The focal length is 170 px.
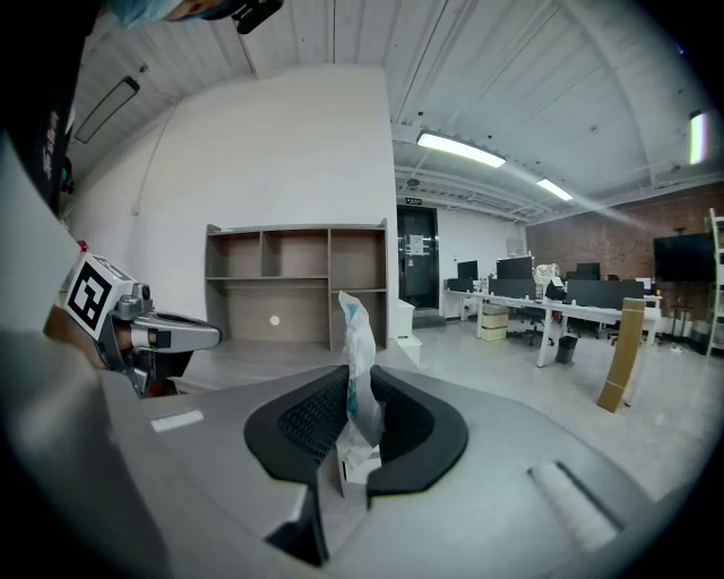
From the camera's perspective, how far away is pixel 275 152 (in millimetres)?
797

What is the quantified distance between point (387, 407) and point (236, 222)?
1.08 metres

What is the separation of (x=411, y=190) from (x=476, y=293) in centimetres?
239.6

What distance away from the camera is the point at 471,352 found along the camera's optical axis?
2076 millimetres

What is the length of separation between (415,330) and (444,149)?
2968 mm

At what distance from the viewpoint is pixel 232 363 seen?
1.771 ft

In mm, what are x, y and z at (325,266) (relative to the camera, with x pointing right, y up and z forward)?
(-192, 85, 846)

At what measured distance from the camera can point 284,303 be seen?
82.3cm

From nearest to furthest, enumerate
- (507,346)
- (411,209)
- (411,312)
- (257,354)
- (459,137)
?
(257,354), (411,312), (459,137), (507,346), (411,209)

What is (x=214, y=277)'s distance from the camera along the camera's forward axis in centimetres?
65.4

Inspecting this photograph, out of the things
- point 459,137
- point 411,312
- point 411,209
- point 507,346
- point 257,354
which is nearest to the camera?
point 257,354

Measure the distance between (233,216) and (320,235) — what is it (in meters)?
0.53

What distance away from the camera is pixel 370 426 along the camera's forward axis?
0.298 ft

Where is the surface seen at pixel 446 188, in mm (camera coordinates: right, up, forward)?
(1723, 1973, 3085)

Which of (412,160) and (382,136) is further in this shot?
(412,160)

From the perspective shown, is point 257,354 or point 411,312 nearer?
point 257,354

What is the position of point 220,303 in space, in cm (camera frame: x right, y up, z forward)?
(-75.3, -10.8, 74.2)

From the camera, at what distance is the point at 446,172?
2486 millimetres

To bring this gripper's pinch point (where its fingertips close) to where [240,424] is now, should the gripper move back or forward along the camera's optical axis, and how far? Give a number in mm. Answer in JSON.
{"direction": "back", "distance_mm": 66}

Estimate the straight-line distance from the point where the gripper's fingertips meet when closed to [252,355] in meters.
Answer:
0.76

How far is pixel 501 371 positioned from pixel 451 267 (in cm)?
266.1

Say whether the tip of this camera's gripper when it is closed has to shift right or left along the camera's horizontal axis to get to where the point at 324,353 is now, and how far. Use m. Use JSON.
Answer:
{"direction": "left", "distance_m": 0.165}

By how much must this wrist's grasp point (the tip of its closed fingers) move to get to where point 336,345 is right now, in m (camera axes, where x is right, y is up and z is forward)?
(-0.123, -0.251, 0.693)

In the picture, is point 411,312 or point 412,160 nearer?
point 411,312

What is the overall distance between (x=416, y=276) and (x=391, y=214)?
9.955 feet

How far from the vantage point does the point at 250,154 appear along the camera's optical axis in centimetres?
77.9

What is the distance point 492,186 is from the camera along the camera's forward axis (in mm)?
2593
